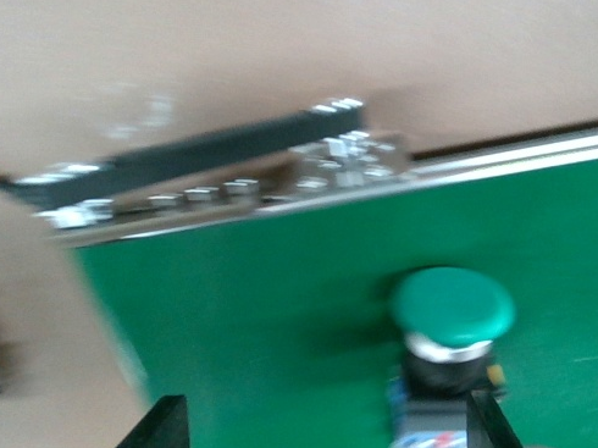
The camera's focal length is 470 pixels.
Which of the conveyor belt at (272,331) or the green button at (453,317) could be slid left, as the camera sees it, without getting any closer to the other?
Options: the conveyor belt | the green button

the conveyor belt

Is the green button at (453,317)'s pixel column index in the image lower than the conveyor belt at (272,331)'s?
Options: no | yes

no

